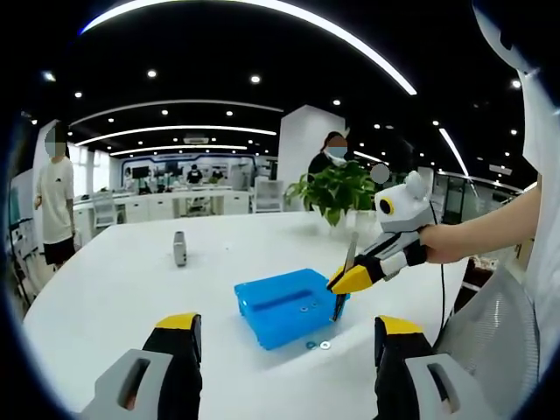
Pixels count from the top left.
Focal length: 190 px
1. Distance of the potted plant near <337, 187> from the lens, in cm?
Roughly 66.9 centimetres.
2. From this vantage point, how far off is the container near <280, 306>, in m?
It's about 0.322 metres away.
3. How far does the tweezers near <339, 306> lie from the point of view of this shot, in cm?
The depth is 22.0 centimetres.
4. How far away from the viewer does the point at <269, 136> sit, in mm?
4663 millimetres or so.
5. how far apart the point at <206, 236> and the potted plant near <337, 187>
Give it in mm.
The distance is about 546 millimetres.
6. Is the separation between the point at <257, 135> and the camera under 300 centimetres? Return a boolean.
false
